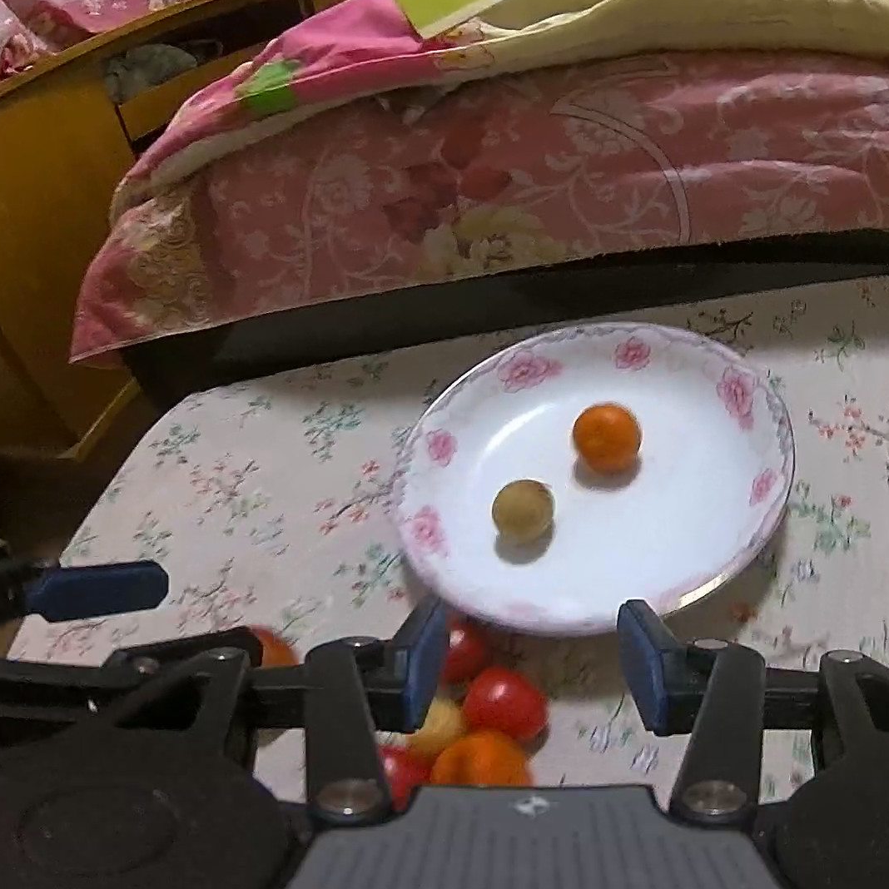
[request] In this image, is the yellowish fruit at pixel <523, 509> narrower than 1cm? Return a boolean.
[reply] false
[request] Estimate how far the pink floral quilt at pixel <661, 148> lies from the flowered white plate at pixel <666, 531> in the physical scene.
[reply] 20.1cm
